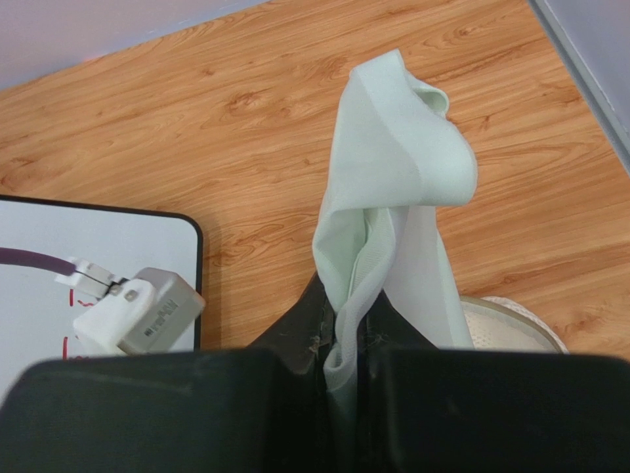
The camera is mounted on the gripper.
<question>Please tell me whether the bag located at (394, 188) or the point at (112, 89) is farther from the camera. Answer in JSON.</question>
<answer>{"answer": "point at (112, 89)"}</answer>
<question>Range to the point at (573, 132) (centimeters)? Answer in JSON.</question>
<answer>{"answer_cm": 41}</answer>
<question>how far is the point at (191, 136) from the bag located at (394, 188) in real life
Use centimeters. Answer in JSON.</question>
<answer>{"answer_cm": 47}</answer>
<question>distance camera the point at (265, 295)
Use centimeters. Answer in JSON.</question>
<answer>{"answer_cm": 43}</answer>
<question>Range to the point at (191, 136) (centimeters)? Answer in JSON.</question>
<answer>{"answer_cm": 52}</answer>
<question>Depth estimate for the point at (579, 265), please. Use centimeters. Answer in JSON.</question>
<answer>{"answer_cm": 37}</answer>
